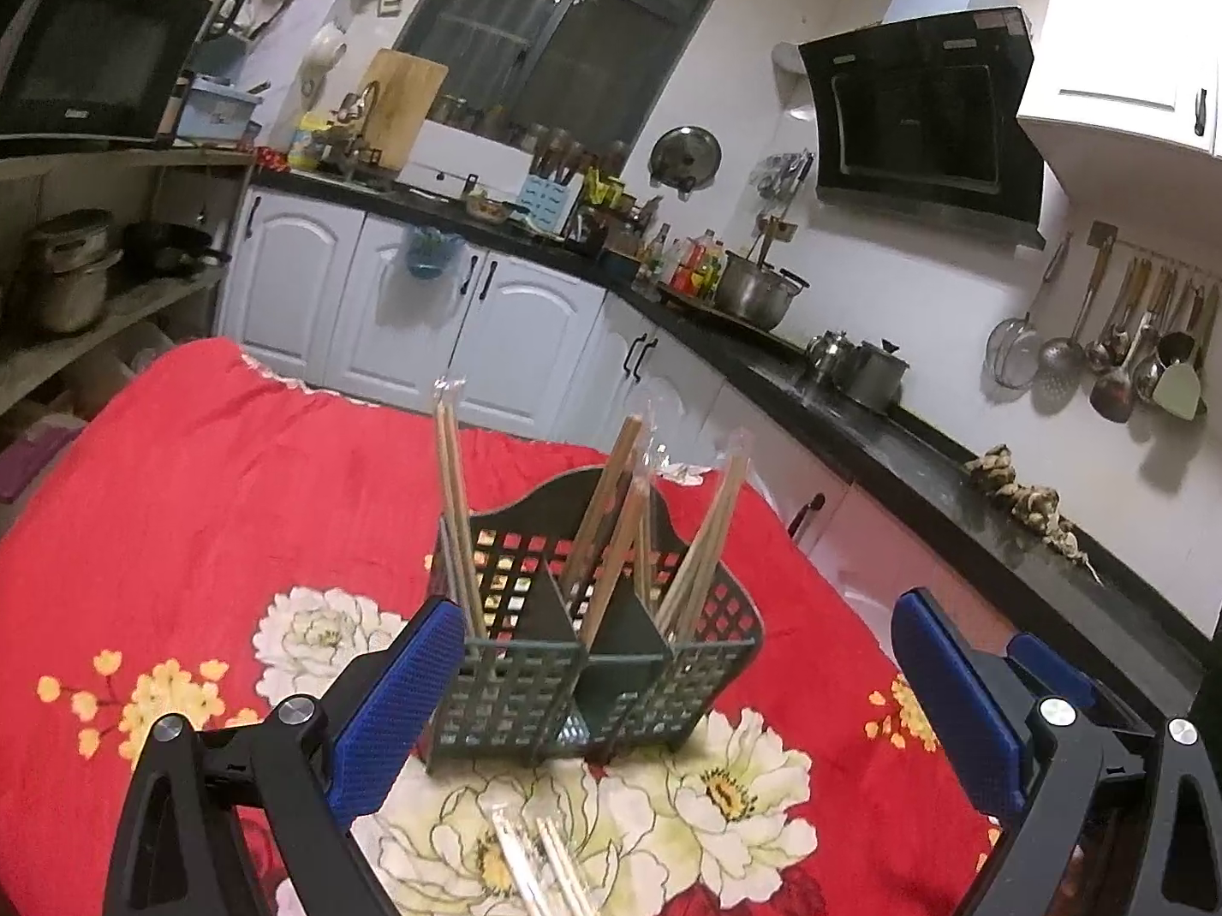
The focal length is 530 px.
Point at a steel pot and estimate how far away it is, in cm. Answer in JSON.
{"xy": [758, 294], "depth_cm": 142.0}
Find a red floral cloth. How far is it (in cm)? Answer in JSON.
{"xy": [225, 490], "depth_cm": 29.9}
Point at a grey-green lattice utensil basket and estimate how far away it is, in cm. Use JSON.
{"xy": [530, 696], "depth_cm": 23.3}
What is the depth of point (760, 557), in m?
0.60
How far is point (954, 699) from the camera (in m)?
0.08
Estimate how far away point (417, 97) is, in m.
1.50
